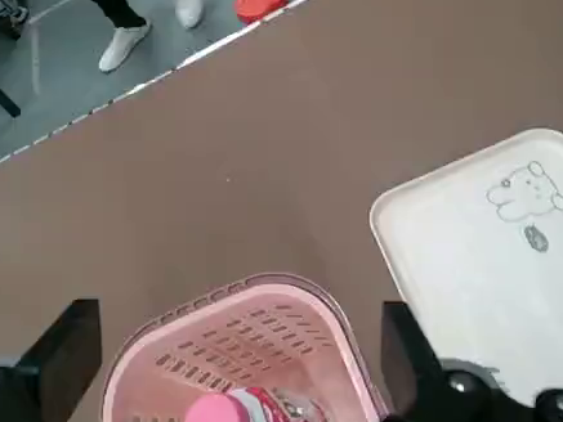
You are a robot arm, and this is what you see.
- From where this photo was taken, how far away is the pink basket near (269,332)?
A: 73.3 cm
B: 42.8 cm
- B
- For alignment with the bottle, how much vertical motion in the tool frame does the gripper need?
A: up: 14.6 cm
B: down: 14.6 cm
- B
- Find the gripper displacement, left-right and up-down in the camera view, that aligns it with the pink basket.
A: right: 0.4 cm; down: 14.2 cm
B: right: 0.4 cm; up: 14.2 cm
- A
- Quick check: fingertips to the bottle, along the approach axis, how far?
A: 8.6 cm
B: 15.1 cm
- B
